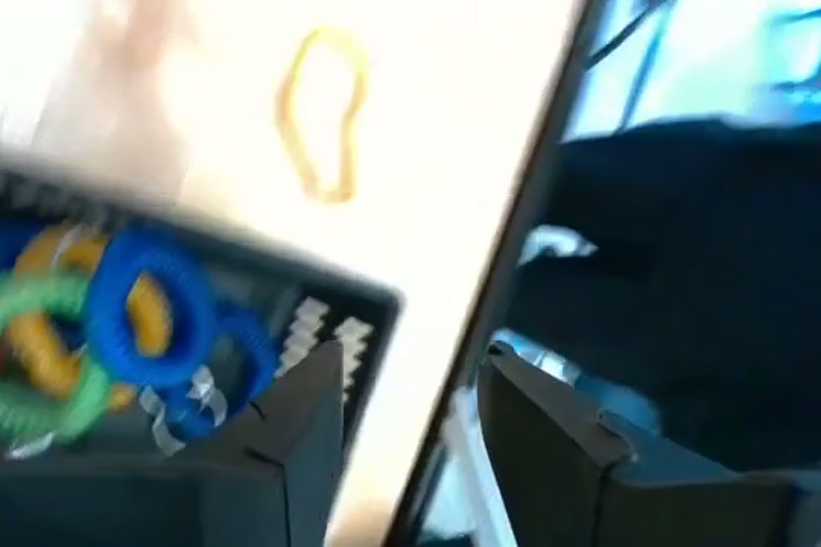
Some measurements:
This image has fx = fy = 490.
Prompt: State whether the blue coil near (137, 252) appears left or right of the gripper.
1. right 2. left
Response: 2

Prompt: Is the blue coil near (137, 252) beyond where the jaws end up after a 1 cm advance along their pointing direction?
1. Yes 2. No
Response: 1

